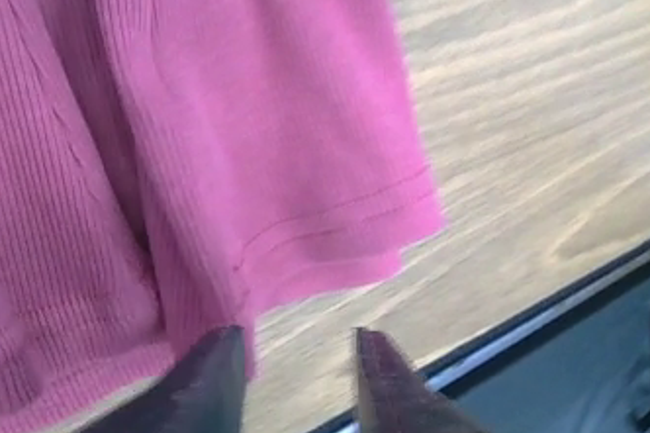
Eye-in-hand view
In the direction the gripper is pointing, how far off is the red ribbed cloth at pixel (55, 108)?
2 in.
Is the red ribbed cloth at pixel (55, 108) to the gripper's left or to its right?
Left.
